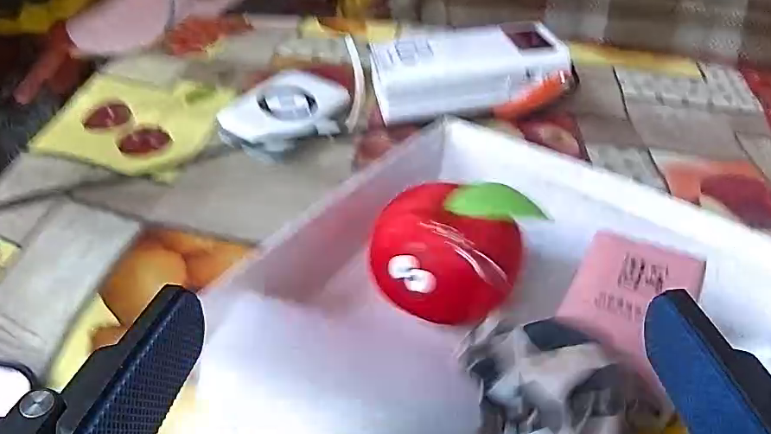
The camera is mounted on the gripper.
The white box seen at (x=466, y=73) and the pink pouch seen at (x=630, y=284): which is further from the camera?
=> the white box
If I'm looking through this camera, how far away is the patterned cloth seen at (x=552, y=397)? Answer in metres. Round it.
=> 0.12 metres
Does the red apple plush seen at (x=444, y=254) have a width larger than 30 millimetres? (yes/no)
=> yes
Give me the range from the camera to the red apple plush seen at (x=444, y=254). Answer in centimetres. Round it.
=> 20 centimetres
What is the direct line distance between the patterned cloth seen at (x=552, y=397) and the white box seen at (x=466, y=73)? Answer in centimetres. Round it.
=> 28 centimetres
